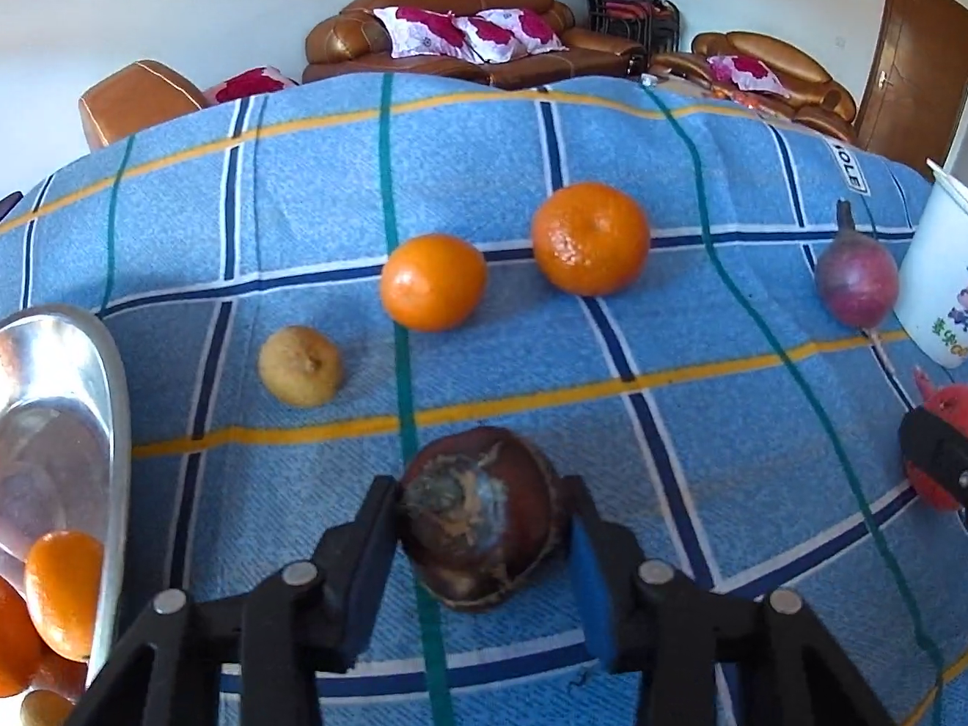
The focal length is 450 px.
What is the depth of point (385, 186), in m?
0.185
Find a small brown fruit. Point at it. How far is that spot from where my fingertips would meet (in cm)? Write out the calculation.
Where the fingertips would meet: at (476, 492), depth ≈ 13.1 cm
Small brown fruit: at (300, 368), depth ≈ 13.3 cm
Ahead = object depth - fingertip depth = 13.3 - 13.1 = 0.2 cm
Right of the fingertips ≈ -5.5 cm
Down from the fingertips ≈ -3.7 cm
Total distance = √(ahead² + right² + down²) = √(0.2² + (-5.5)² + (-3.7)²) = 6.6 cm
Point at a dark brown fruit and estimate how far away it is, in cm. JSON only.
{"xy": [483, 514], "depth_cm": 9.5}
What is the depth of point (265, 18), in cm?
154.1
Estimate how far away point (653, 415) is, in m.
0.144
